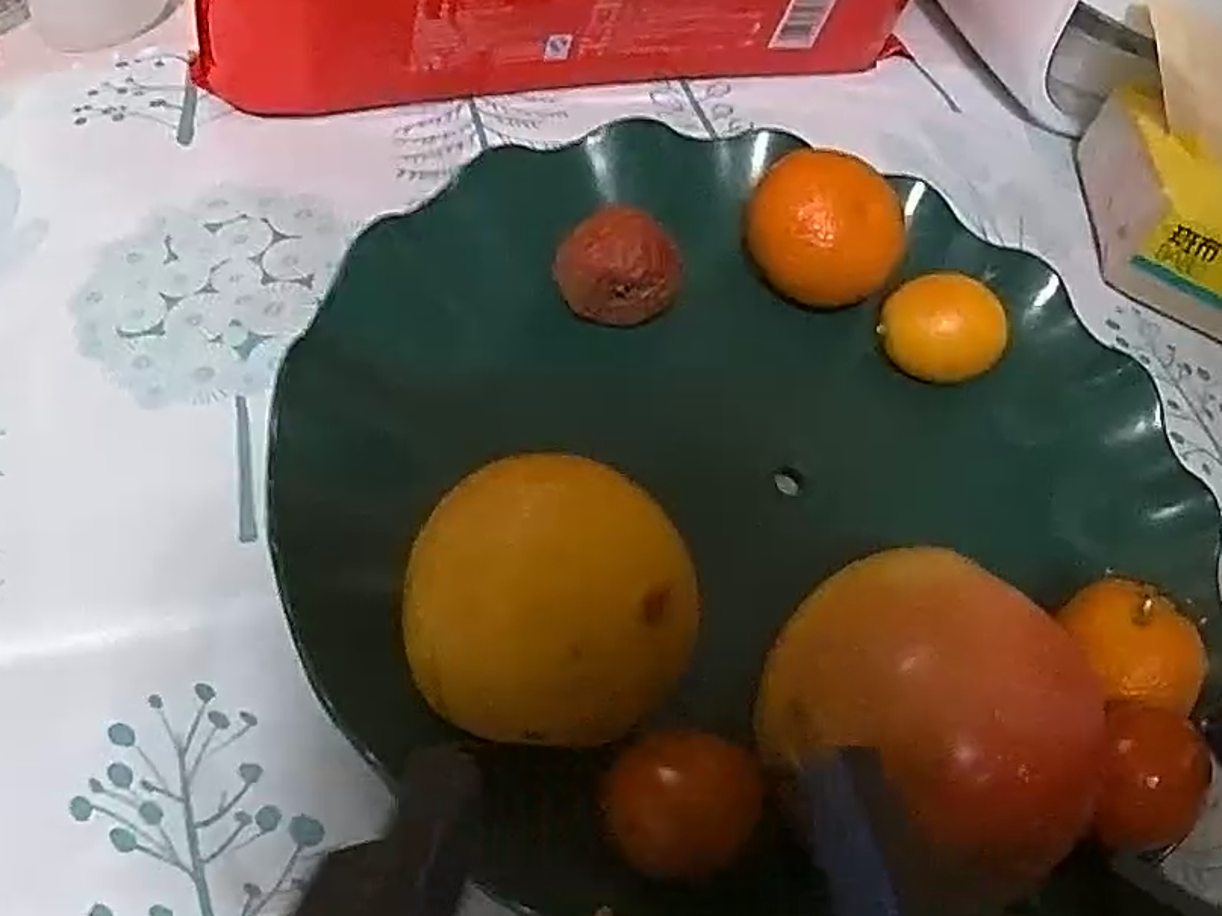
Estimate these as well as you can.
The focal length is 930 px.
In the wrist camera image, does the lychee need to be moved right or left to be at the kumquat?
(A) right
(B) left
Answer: A
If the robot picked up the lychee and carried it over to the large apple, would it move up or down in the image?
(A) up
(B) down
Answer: B
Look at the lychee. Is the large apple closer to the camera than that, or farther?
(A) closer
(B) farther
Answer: A
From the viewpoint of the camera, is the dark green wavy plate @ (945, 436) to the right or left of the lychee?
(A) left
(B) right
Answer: B
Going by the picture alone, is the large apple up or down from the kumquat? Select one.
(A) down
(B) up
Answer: A
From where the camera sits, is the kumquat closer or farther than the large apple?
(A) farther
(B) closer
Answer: A
